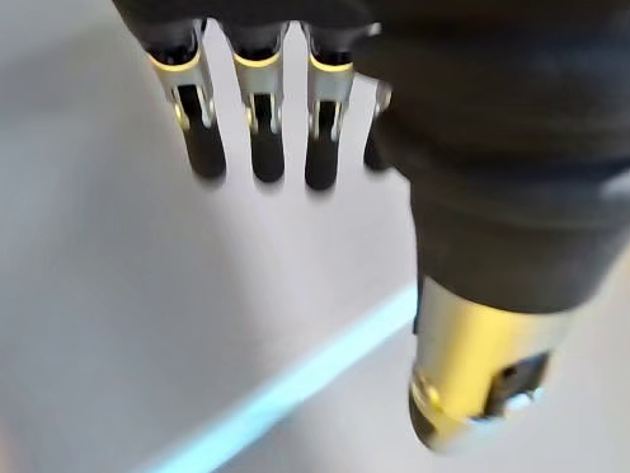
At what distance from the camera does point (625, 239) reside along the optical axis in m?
0.09

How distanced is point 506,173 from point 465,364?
66 mm

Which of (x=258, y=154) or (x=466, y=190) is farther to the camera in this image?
(x=258, y=154)

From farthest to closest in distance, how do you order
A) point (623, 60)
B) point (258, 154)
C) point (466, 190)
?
point (258, 154), point (466, 190), point (623, 60)

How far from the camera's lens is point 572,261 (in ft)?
0.28

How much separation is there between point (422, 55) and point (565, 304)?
0.07m

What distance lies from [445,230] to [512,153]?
2.6 cm

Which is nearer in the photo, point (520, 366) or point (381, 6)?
point (381, 6)

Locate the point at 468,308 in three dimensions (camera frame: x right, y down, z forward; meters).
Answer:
(0.041, 0.019, 0.104)

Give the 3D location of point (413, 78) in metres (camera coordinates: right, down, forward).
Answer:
(0.018, -0.030, 0.073)

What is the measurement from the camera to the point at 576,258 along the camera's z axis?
8.5 cm

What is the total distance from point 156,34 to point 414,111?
6.1 centimetres

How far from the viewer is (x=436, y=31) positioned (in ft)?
0.22

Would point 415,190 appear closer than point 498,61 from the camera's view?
No

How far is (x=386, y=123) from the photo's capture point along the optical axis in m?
0.09

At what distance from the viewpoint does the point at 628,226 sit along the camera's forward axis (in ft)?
0.26

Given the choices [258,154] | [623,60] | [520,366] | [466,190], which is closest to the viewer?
[623,60]

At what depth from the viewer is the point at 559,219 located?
2.98 inches

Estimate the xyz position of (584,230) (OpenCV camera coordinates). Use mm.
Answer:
(56, -1, 80)

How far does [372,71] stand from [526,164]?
35 millimetres

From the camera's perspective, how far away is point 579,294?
0.09m

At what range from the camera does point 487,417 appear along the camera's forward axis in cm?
12.7

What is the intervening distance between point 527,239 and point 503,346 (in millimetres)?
38
